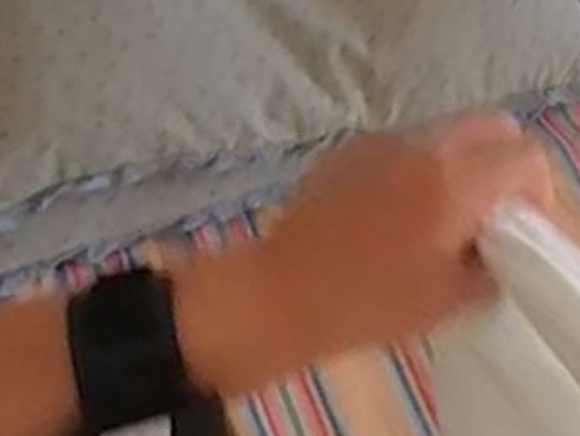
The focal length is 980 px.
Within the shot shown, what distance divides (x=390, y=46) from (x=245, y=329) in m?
0.661

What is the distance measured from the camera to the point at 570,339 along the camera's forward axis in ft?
1.052

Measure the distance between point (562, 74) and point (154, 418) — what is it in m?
0.779

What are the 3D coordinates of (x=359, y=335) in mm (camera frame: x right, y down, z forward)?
(26, 43, 362)

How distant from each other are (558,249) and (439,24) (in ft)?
2.192

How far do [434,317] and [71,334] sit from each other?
130 millimetres

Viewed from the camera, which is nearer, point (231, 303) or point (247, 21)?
point (231, 303)

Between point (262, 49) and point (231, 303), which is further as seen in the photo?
point (262, 49)

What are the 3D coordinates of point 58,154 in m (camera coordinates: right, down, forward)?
(-0.200, -0.057, 0.880)

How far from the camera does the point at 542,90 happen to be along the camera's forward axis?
1.007 meters

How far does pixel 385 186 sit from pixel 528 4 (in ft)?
2.244

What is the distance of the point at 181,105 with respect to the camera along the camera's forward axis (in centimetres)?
93.3

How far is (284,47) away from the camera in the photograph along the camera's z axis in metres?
0.976

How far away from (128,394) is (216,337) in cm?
3.6

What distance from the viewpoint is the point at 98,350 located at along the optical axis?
347 mm

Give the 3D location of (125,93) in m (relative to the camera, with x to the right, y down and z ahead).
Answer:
(-0.148, -0.114, 0.908)

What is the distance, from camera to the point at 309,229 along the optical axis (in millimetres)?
365

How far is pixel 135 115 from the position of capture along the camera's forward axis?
2.986ft

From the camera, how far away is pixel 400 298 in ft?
1.171

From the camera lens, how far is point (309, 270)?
0.358 metres
